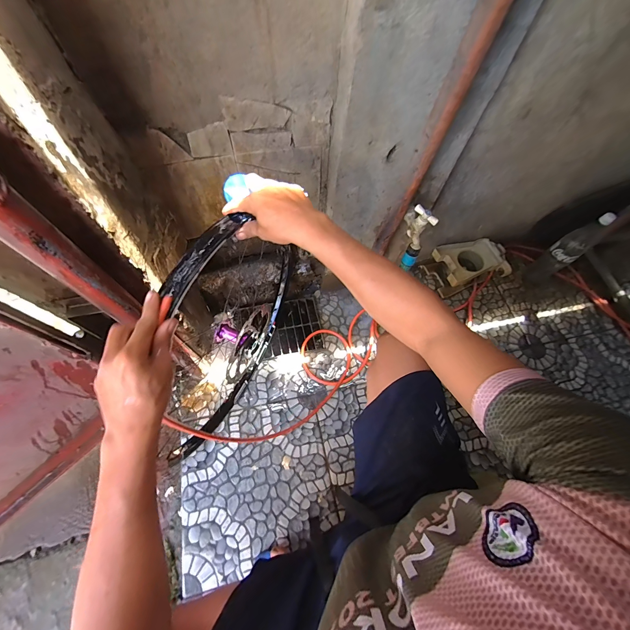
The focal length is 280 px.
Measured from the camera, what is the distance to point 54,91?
36.1 centimetres

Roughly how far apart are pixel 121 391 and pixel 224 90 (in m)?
0.521

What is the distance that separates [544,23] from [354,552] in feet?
3.102

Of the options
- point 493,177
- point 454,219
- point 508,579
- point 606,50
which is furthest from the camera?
point 454,219

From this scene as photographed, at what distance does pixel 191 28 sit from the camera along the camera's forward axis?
42.1cm

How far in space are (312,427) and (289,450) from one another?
3.53 inches

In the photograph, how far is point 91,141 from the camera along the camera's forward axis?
0.423m

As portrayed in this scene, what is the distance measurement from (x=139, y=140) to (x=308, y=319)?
67.0 cm

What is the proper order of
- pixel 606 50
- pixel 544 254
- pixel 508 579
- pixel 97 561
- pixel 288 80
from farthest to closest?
pixel 544 254 > pixel 606 50 > pixel 288 80 > pixel 97 561 > pixel 508 579

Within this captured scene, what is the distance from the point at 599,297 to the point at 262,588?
56.38 inches

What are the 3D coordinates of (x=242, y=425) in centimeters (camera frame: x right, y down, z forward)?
(-21.6, 33.0, 84.0)

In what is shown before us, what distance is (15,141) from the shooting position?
0.294 m

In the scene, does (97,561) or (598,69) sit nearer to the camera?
(97,561)

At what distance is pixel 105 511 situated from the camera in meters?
0.282

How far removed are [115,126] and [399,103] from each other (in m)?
0.508

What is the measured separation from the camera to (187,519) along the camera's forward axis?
72.9 centimetres

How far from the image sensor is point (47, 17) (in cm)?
36.9

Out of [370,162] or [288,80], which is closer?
[288,80]

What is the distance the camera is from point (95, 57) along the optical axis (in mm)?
415

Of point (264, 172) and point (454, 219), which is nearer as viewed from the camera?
point (264, 172)

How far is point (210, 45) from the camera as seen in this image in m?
0.444

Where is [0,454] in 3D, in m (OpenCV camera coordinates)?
(-0.628, 0.278, 0.564)

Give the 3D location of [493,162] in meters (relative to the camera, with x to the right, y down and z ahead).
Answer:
(0.490, -0.420, 0.776)
